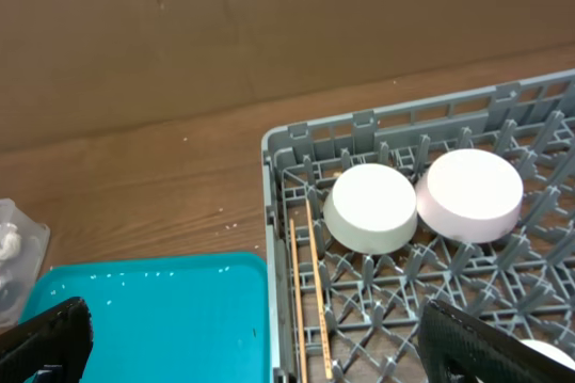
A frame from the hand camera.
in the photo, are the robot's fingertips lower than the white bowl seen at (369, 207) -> Yes.
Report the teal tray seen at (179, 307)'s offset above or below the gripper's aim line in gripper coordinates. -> The up/down move of the end effector in its own frame that lines it up with the teal tray seen at (179, 307) is 11.6 inches down.
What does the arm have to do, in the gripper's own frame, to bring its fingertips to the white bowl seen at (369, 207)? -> In the end effector's frame, the offset from the fingertips to the white bowl seen at (369, 207) is 5.3 inches to the right, 4.7 inches down and 11.6 inches forward.
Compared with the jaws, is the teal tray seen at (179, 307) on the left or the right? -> Left, as far as I can tell.
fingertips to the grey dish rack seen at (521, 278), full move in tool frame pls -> Go 12.2 inches to the right, 7.4 inches down and 9.9 inches forward.
